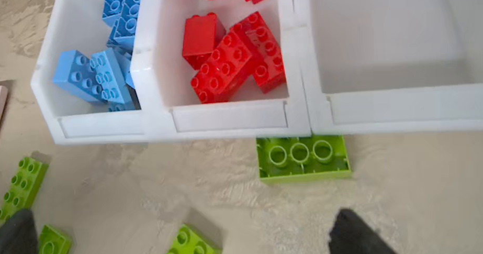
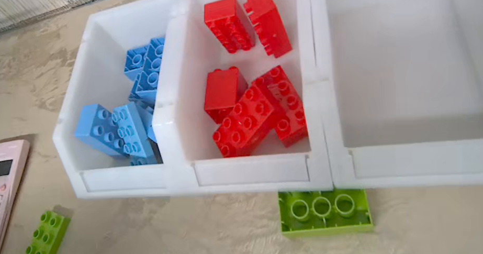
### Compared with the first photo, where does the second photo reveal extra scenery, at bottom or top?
Top.

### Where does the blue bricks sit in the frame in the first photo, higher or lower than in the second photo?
Higher.

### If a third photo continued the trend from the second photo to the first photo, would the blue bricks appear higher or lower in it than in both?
Higher.

